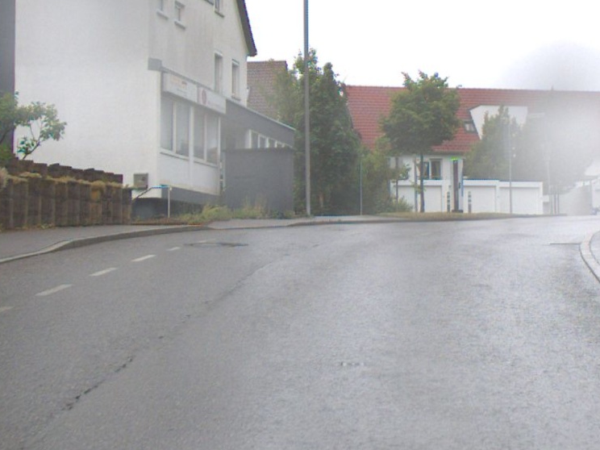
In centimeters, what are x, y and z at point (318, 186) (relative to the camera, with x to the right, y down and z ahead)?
(89, -181, 6421)

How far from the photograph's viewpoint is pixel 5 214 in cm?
2190

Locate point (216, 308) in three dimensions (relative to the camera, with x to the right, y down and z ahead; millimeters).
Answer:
(-733, 704, 11739)

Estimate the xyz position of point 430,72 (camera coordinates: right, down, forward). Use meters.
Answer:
(4.41, -4.92, 43.79)

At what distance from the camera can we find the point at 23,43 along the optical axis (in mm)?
37041

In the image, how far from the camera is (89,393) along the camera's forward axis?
7.88m

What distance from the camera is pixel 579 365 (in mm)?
8802

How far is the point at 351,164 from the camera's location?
61820 mm

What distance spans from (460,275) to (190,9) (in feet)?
85.4

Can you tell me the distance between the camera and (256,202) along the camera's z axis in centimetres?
4065

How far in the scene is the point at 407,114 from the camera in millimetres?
43016

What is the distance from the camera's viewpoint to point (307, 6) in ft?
133

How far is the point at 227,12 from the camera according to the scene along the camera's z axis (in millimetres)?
47763
